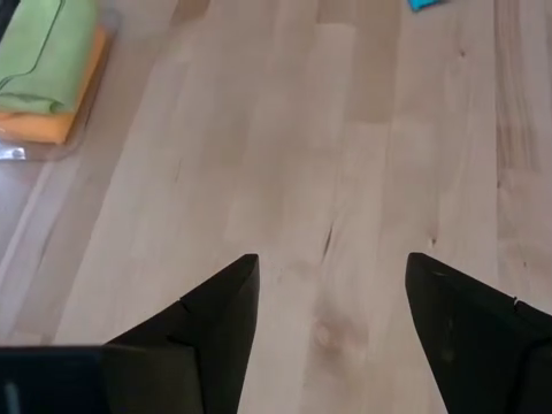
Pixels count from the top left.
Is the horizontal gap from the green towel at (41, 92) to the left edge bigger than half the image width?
No.

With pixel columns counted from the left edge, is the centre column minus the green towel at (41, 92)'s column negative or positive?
Positive.

